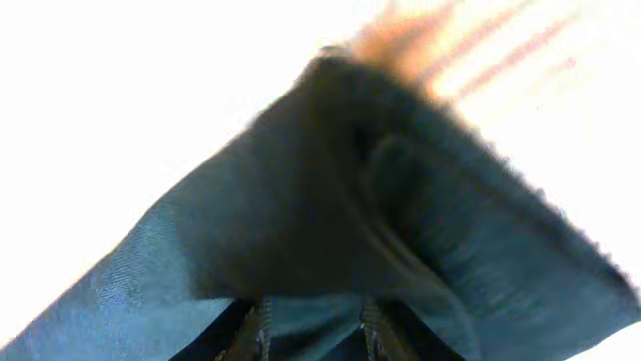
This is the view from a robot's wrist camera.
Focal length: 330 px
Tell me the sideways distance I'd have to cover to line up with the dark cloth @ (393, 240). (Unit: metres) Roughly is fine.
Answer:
right: 0.02 meters
